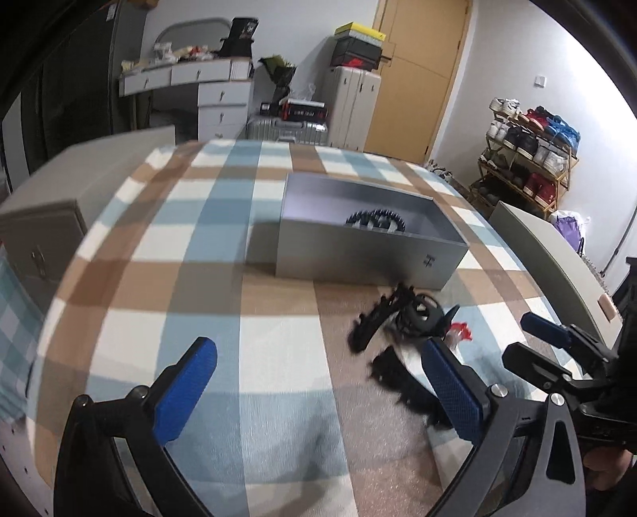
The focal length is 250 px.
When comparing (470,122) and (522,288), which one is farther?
(470,122)

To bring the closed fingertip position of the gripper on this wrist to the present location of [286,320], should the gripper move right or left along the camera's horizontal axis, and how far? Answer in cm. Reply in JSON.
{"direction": "left", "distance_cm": 2.6}

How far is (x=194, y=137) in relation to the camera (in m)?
1.427

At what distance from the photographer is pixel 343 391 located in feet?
0.517

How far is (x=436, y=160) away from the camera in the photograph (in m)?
2.167

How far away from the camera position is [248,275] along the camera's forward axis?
0.721 ft

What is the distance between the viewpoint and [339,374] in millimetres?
167

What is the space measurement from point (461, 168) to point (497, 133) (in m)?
0.768

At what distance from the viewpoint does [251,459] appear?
0.112 metres

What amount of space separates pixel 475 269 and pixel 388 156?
2.239 meters

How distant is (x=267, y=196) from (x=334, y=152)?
29.4 cm

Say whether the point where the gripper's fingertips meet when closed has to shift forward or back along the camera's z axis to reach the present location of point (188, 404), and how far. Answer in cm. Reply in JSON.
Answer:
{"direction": "back", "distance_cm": 5.6}

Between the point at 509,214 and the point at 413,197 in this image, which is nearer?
the point at 413,197

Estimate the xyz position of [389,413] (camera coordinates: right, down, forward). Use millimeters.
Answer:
(50, 101, 148)

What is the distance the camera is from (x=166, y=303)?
17.8 centimetres

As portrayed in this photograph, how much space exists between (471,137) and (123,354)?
248.7 centimetres

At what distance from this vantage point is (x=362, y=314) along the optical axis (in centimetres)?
19.7

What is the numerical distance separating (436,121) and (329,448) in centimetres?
266.3

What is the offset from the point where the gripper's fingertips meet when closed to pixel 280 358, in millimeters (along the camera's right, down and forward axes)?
(-28, 28, 37)

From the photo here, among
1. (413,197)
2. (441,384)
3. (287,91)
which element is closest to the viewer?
(441,384)

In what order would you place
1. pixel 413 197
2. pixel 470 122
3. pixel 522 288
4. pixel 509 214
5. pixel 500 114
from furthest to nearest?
pixel 470 122
pixel 500 114
pixel 509 214
pixel 522 288
pixel 413 197

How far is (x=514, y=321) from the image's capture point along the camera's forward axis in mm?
238

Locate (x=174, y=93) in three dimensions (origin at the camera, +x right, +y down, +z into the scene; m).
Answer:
(-1.153, -1.425, 1.299)

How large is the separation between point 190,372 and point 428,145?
8.822 feet

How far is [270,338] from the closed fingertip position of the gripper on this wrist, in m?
0.062

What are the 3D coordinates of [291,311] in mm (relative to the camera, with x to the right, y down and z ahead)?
(-23, 33, 200)
